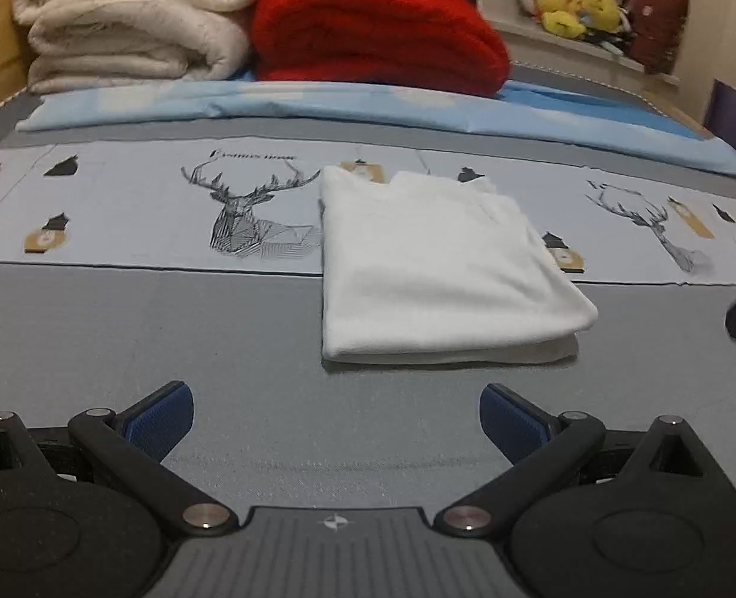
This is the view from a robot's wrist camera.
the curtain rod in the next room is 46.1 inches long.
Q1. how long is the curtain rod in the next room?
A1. it's 46.1 inches long.

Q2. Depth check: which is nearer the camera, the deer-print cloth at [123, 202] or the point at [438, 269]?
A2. The point at [438, 269]

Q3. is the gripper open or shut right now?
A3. the gripper is open, with its two jaws apart.

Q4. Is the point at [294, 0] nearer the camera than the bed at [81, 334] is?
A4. No

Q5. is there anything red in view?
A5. yep, there is

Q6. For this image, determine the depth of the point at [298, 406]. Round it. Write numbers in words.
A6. Thirty-one centimetres

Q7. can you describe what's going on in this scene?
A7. a gripper with blue-padded fingers is facing a folded white cloth on a grey, bed-like surface. under part of the cloth runs a white band printed with deer and lanterns. further back there's a light blue cloth, with a red and a whitish folded blanket behind it.

